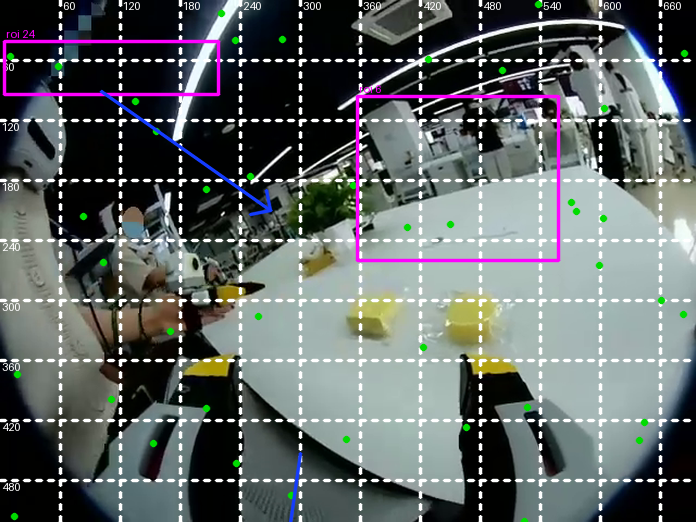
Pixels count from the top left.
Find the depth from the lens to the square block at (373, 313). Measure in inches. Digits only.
16.3
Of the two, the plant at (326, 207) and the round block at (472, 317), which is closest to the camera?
round block
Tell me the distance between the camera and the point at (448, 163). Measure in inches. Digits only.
112.9
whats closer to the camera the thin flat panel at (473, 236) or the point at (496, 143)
thin flat panel at (473, 236)
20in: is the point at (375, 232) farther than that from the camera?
yes
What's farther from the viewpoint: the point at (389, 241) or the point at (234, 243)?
point at (234, 243)
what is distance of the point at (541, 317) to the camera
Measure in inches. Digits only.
9.6
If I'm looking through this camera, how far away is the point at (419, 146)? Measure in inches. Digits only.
199.5
